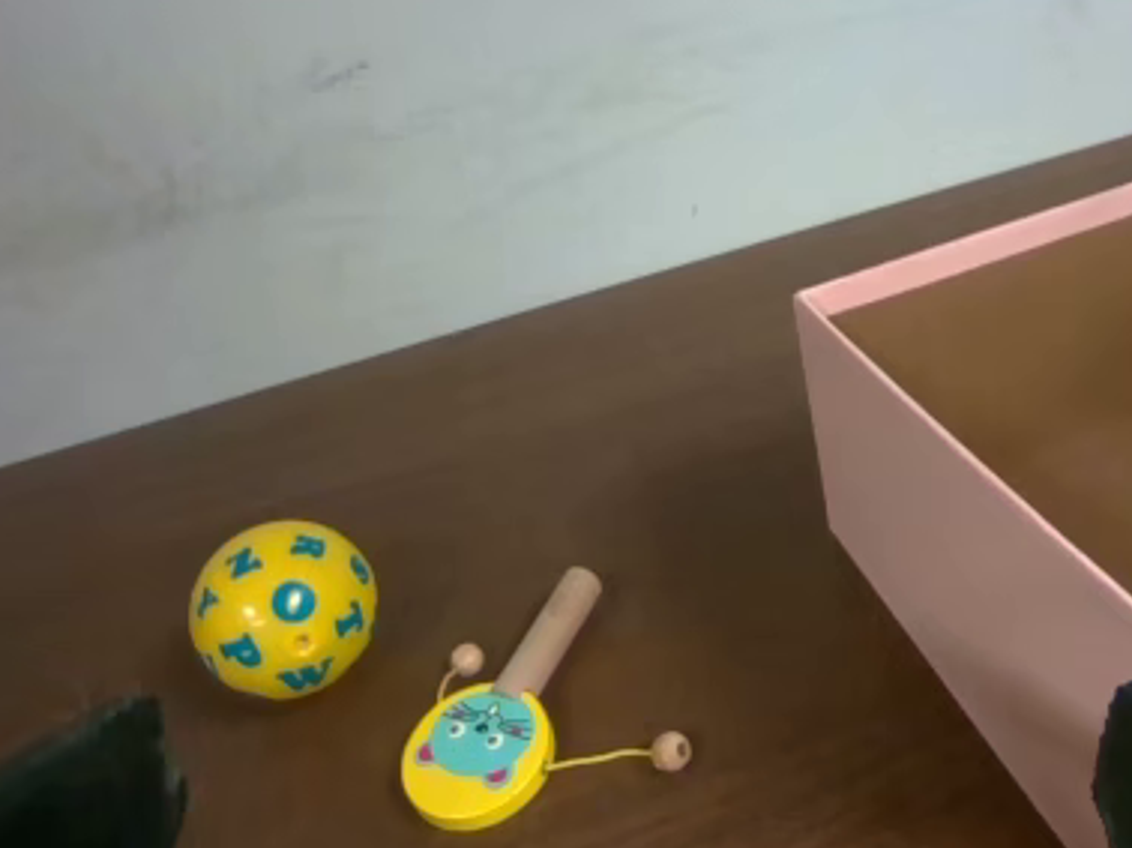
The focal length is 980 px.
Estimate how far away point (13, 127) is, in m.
0.520
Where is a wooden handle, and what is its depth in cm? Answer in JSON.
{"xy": [555, 630], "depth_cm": 34.6}
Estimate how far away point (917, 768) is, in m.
0.281
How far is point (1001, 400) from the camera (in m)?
0.367
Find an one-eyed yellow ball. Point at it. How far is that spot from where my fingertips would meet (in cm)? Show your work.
Where the fingertips would meet: pixel (637, 740), depth ≈ 9.5 cm
One-eyed yellow ball: pixel (288, 585), depth ≈ 33.1 cm
Ahead = object depth − fingertip depth = 33.1 − 9.5 = 23.6 cm
Right of the fingertips ≈ -12.1 cm
Down from the fingertips ≈ 3.1 cm
Straight-line distance = √(ahead² + right² + down²) = √(23.6² + (-12.1)² + 3.1²) = 26.7 cm
